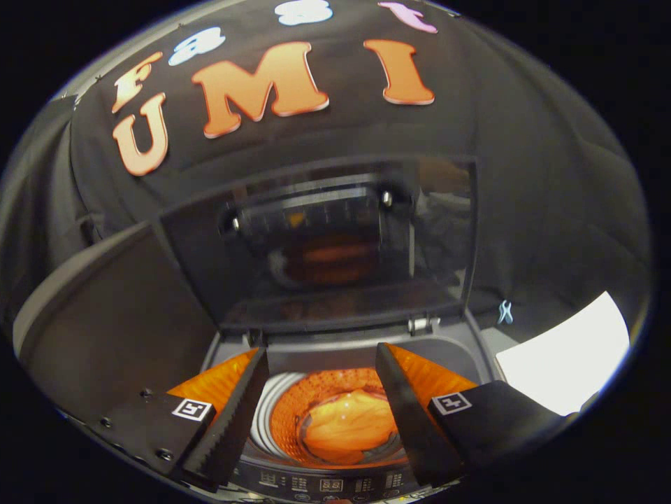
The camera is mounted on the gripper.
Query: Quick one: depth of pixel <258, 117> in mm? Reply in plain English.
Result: Relative to the camera, pixel <258, 117> sits at a depth of 496 mm.
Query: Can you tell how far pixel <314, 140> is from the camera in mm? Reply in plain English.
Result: Pixel <314, 140> has a depth from the camera of 539 mm.
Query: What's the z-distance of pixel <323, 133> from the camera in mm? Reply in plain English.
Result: The range from the camera to pixel <323, 133> is 530 mm.
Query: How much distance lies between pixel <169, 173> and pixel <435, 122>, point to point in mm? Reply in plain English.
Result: Taking depth into account, pixel <169, 173> and pixel <435, 122> are 846 mm apart.
